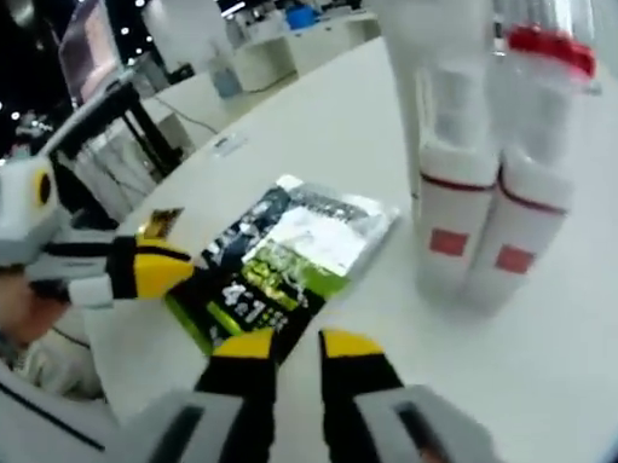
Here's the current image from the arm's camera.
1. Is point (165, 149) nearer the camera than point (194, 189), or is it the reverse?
point (194, 189)
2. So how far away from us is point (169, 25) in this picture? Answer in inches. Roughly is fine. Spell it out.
ninety-five inches
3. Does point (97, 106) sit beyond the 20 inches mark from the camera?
no
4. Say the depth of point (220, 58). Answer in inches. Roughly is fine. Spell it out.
one hundred twenty-three inches
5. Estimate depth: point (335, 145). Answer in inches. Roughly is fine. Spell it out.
ten inches
